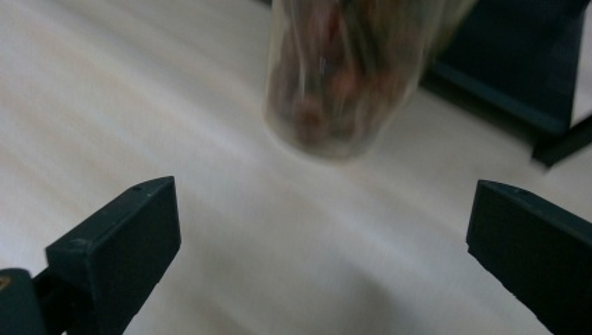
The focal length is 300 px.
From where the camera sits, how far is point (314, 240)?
0.121m

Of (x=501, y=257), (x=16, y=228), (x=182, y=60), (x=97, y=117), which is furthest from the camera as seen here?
(x=182, y=60)

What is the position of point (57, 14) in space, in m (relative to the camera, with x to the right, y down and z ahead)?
(-0.132, -0.084, 0.167)

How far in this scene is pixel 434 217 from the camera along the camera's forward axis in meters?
0.136

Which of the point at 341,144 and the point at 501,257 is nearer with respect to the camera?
the point at 501,257

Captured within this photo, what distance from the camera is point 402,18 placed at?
91mm

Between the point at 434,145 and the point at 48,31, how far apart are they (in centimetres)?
21.3

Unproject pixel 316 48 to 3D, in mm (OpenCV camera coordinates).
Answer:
(7, -40, 103)

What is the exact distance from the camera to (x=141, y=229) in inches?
2.57

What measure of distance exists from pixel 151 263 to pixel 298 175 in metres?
0.077

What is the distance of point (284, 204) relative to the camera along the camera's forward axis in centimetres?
12.8

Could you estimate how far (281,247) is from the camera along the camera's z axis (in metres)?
0.118

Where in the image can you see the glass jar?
[352,71]

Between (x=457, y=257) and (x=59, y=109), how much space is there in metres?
0.186

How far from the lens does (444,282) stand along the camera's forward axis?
12.1cm

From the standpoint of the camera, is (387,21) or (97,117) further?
(97,117)

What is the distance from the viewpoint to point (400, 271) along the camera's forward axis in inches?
4.73

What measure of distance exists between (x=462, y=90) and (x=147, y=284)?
0.175 meters
